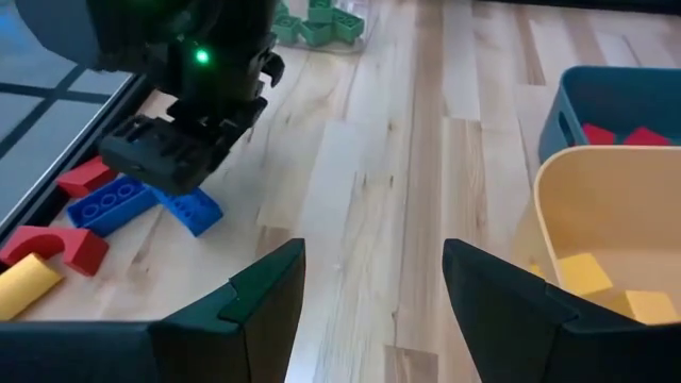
* **fingertip offset to the yellow cylinder:** Left: 25 cm / down: 9 cm / forward: 12 cm
* **fingertip plane to the small blue block at <123, 198>:** 19 cm
* **TCP lateral offset to the red arch block at <46, 240>:** Left: 26 cm
